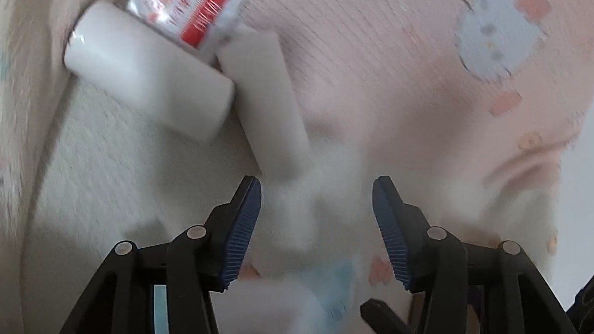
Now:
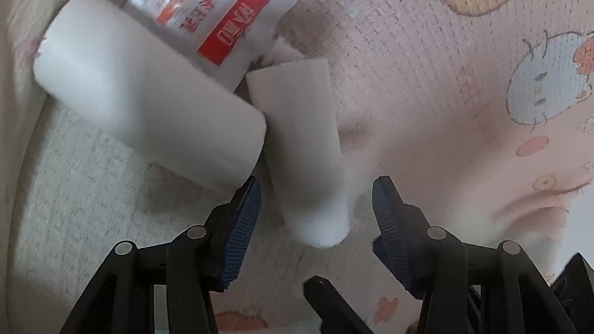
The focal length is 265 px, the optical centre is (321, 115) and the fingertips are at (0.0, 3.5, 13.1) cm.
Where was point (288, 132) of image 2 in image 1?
[251, 88]
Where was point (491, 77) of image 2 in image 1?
[437, 36]
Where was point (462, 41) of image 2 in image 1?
[396, 5]
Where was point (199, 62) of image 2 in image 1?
[182, 45]
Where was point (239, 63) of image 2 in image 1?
[211, 44]
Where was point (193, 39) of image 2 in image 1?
[177, 29]
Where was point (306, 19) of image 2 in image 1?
[260, 7]
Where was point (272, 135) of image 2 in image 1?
[240, 96]
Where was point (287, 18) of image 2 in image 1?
[246, 7]
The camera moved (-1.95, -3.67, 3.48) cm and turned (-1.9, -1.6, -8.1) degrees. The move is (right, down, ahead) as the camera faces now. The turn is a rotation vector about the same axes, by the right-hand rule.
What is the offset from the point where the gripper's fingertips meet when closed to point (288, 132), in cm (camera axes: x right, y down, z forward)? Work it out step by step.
Match in image 1: (251, 88)
Lens distortion: small
Corrected for the turn = (251, 88) rotated by (1.9, 1.6, 8.1) degrees = (264, 70)
Disparity in y = 70 - 132 = -62 px
Pixels from centre = 70 - 115 = -45 px
Depth = (focal length × move down - pixels from centre × move ahead) / disparity = (265 × (-3.67) - (-45) × 3.48) / (-62) = (-972.55 - (-156.6)) / (-62) = -815.95 / (-62) = 13.2 cm
Right of the camera = (x - centre x) × depth / focal length = (288 - 321) × 13.2 / 265 = -1.6 cm
Down from the camera = (y - centre y) × depth / focal length = (132 - 115) × 13.2 / 265 = 0.8 cm
From the fingertips = (right, down, depth) - fingertips = (-1.6, 0.8, 13.2) - (0.0, 3.5, 13.1) = (-1.6, -2.7, 0.1) cm
Between the fingers? no
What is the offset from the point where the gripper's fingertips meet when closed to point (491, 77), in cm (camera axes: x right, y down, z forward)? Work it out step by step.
Match in image 1: (437, 36)
Lens distortion: large, but it has little effect on this depth
Corrected for the turn = (437, 36) rotated by (1.9, 1.6, 8.1) degrees = (458, 43)
Disparity in y = 43 - 77 = -34 px
Pixels from centre = 43 - 115 = -72 px
Depth = (focal length × move down - pixels from centre × move ahead) / disparity = (265 × (-3.67) - (-72) × 3.48) / (-34) = (-972.55 - (-250.56)) / (-34) = -721.99 / (-34) = 21.2 cm
Right of the camera ≈ 16.2 cm
Down from the camera ≈ -3.7 cm
From the fingertips = (right, down, depth) - fingertips = (16.2, -3.7, 21.2) - (0.0, 3.5, 13.1) = (16.2, -7.2, 8.1) cm
Between the fingers? no
